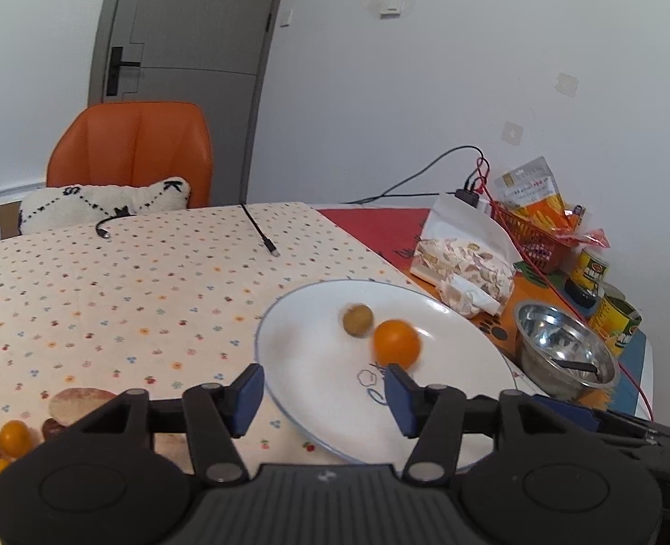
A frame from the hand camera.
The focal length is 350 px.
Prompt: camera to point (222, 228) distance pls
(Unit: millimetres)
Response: Point (222, 228) is at a depth of 471 millimetres.

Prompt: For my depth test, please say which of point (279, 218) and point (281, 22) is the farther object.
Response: Depth comparison of point (279, 218) and point (281, 22): the farther is point (281, 22).

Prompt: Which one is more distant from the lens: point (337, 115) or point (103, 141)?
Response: Between point (337, 115) and point (103, 141), the greater distance from the camera belongs to point (337, 115).

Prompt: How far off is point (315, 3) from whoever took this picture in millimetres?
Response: The camera is separated from point (315, 3) by 1181 millimetres.

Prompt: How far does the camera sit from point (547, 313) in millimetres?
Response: Point (547, 313) lies at roughly 353 millimetres from the camera.

